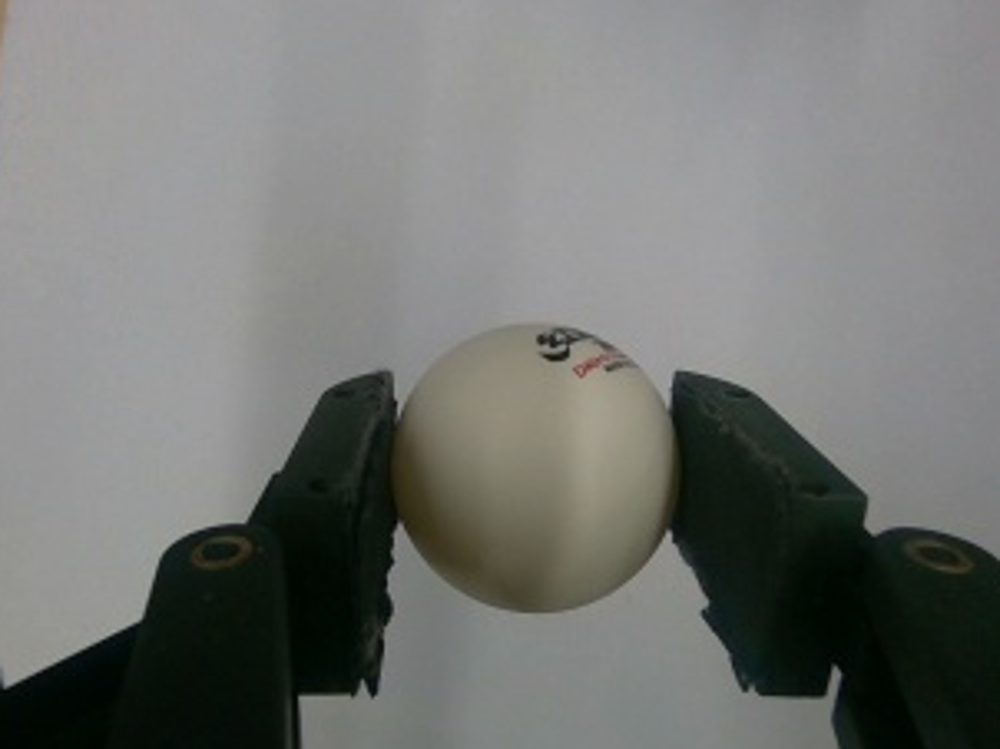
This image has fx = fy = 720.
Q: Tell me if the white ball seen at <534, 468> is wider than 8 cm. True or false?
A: False
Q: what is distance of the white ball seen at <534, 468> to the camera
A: 75 mm
